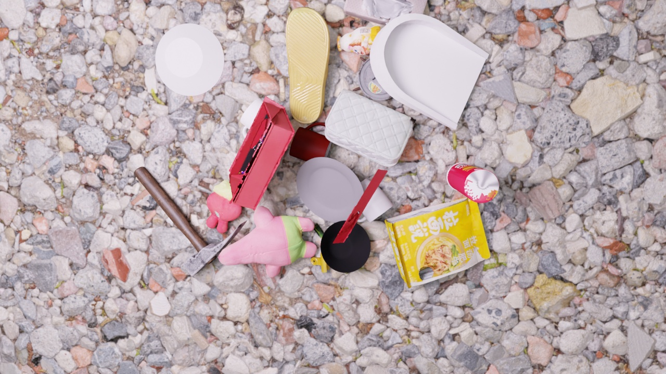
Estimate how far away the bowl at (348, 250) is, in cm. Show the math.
Edge pixels: (344, 221), (344, 272)
Physical size ≈ 12.6 cm
Apparent size = 272 - 221 = 51 px
Focal length ≈ 480 px
Distance from the camera = focal length · physical size / apparent size = 480 · 12.6 / 51 = 118.6 cm
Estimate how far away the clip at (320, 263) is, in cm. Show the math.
Edge pixels: (315, 256), (325, 273)
Physical size ≈ 4.7 cm
Apparent size = √((325 - 315)² + (273 - 256)²) = 20 px
Distance from the camera = focal length · physical size / apparent size = 480 · 4.7 / 20 = 112.8 cm
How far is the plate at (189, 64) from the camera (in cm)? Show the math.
Edge pixels: (189, 23), (189, 96)
Physical size ≈ 17.6 cm
Apparent size = 96 - 23 = 73 px
Distance from the camera = focal length · physical size / apparent size = 480 · 17.6 / 73 = 115.7 cm
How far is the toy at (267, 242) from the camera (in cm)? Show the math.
Edge pixels: (218, 258), (314, 223)
Physical size ≈ 24.4 cm
Apparent size = √((314 - 218)² + (258 - 223)²) = 102 px
Distance from the camera = focal length · physical size / apparent size = 480 · 24.4 / 102 = 114.8 cm
